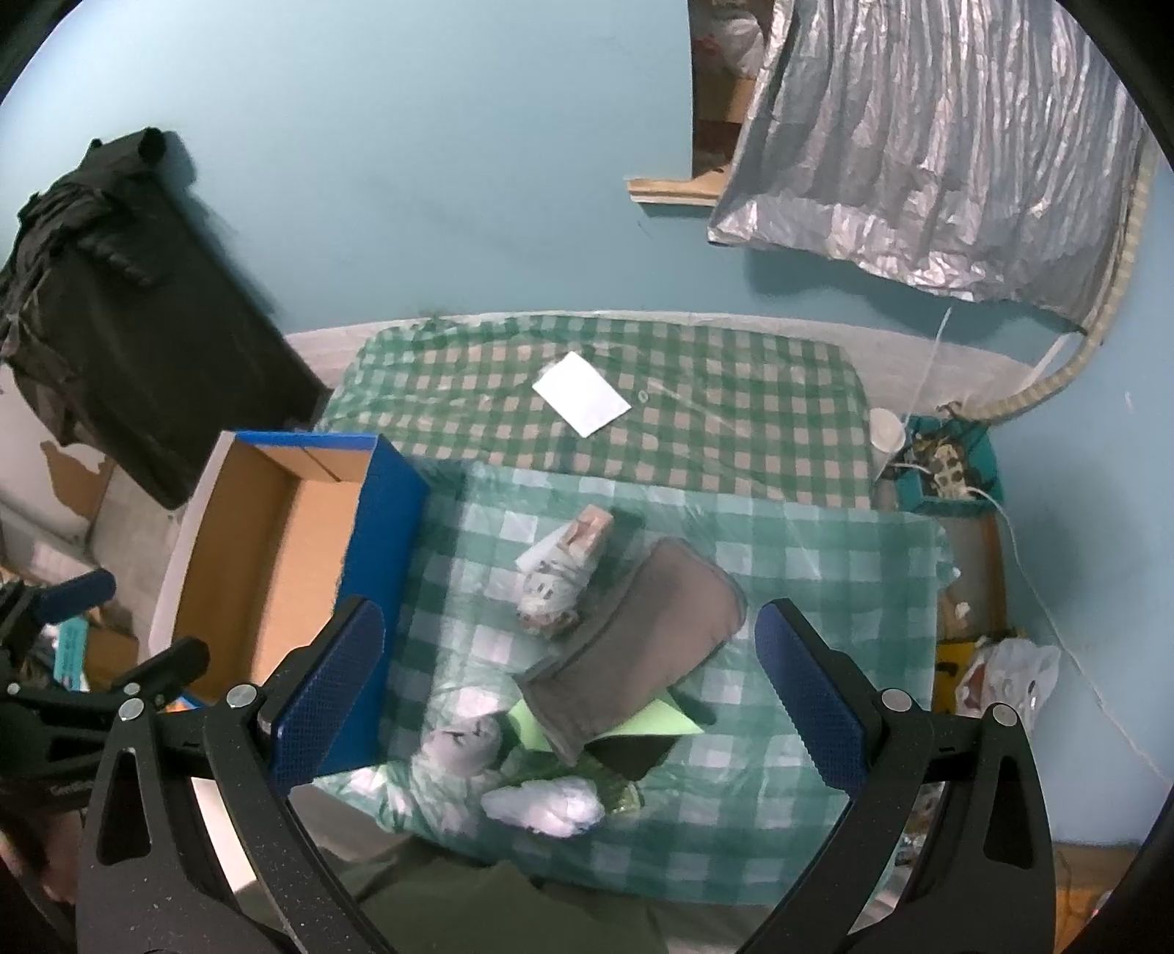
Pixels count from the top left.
With the gripper opened to 24 centimetres, will the white card fit between the fingers? Yes or no?
Answer:
Yes
Ranking the grey soft toy and the green checked tablecloth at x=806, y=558 by distance from the camera, which comes out farther?
Answer:
The green checked tablecloth
Can you see whether the white card or the green sheet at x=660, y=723 is farther from the camera?
Answer:
The white card
camera to the folded grey cloth distance pls
Say it as you would aloud.
Answer:
Thirty-three centimetres
